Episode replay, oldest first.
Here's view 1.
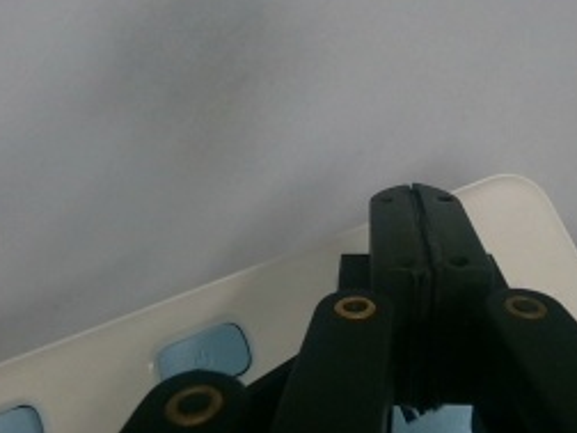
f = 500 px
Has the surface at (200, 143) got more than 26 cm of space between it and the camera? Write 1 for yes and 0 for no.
0

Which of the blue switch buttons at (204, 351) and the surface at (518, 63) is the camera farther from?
The surface at (518, 63) sits farther back.

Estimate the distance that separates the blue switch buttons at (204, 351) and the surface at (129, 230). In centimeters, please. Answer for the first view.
It comes to 5.3 cm.

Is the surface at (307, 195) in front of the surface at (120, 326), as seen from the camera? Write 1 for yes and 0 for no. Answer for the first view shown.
0

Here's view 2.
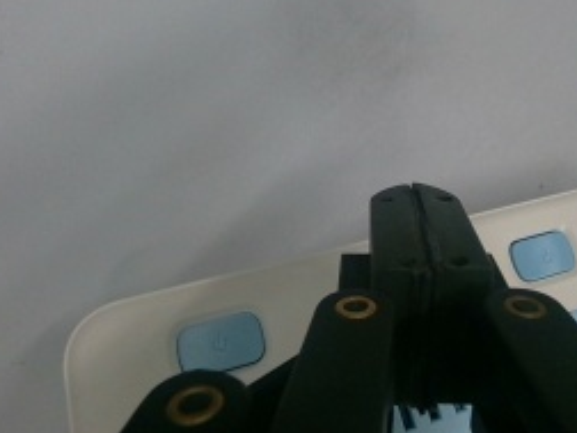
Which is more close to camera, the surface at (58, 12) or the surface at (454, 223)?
The surface at (454, 223) sits closer.

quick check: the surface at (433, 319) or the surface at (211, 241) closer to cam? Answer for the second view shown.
The surface at (433, 319) sits closer.

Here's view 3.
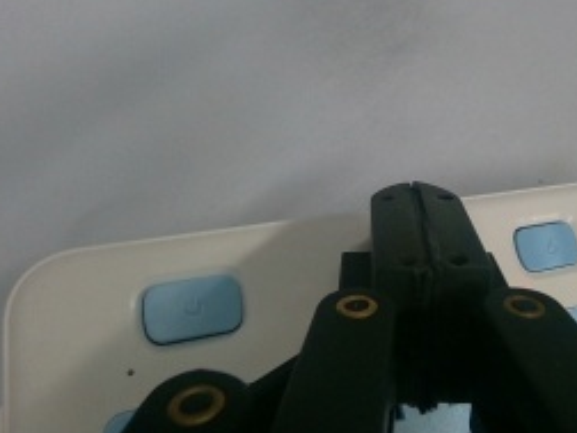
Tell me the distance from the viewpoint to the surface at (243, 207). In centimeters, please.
I'd estimate 14.1 cm.

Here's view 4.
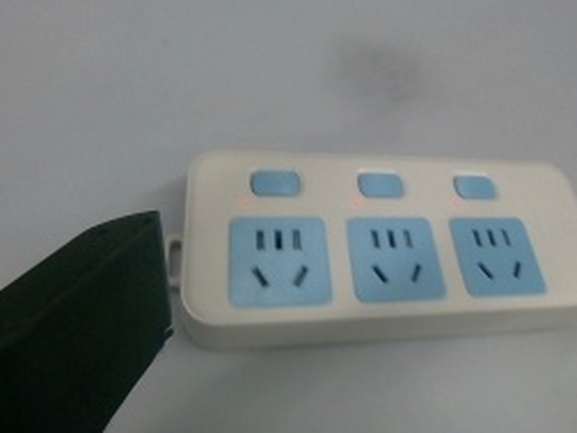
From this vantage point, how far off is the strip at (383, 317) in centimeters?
I'd estimate 17.1 cm.

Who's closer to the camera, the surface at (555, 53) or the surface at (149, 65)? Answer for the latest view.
The surface at (149, 65), it seems.

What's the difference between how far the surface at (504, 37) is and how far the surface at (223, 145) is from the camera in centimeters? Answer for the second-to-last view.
Roughly 2.7 cm.

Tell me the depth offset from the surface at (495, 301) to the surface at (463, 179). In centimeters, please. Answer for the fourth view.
2.8 cm more distance.

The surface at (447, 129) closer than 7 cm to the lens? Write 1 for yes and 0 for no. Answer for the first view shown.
0

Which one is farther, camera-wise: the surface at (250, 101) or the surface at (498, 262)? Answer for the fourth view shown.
The surface at (250, 101) is the more distant one.

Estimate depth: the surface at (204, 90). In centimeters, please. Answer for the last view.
About 25.3 cm.

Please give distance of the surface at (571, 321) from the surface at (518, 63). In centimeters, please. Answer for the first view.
Around 13.0 cm.

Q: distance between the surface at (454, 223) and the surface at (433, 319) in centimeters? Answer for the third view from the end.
I'd say 1.9 cm.

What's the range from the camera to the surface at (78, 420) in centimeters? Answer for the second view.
11.1 cm from the camera.

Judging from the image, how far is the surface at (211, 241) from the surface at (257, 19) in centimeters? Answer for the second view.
Best guess: 8.1 cm.

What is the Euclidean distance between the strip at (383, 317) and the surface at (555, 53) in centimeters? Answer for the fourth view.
It's about 24.5 cm.

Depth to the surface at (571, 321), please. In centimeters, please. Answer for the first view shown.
It's about 6.4 cm away.

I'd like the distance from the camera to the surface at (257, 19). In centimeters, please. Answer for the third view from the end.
The surface at (257, 19) sits about 17.5 cm away.

